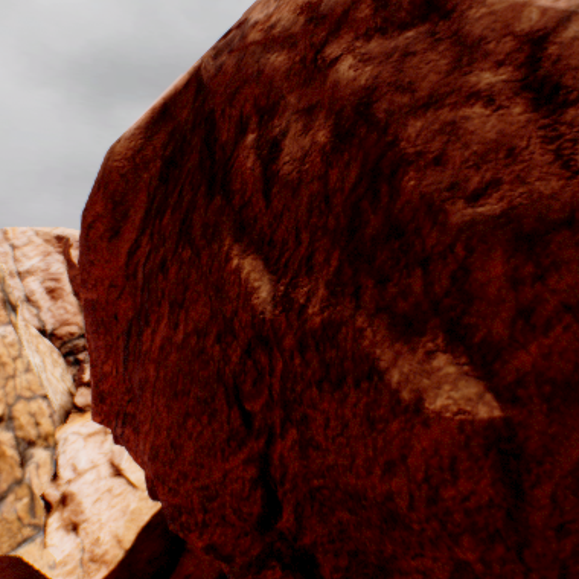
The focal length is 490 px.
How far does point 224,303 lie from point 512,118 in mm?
3365

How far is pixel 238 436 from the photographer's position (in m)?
5.51

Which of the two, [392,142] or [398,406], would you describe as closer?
[398,406]

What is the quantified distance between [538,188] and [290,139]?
260cm

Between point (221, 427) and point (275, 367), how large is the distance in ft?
4.04

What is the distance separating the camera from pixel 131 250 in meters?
7.02

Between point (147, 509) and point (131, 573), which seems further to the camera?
point (147, 509)

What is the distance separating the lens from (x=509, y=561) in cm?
367

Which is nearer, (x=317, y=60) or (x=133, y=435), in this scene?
(x=317, y=60)

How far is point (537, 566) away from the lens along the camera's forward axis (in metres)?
3.60

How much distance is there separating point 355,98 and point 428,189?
1.37m

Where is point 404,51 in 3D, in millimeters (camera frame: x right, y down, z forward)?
(1104, -2293, 4441)

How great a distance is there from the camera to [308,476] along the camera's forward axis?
5111 mm

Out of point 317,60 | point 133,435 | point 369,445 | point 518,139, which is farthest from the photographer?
point 133,435

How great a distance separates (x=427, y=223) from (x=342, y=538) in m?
3.52

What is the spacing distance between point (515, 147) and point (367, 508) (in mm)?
3345

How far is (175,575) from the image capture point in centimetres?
2343

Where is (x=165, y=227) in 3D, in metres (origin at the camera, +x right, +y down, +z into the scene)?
(-1.64, -0.84, 6.47)

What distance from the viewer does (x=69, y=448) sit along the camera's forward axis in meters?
26.6

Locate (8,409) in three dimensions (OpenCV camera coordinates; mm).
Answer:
(-13524, 5630, 24645)

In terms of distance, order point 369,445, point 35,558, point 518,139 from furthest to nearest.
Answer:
point 35,558 → point 369,445 → point 518,139

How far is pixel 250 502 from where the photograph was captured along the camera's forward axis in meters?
5.61

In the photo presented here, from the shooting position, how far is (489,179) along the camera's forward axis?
3.64m
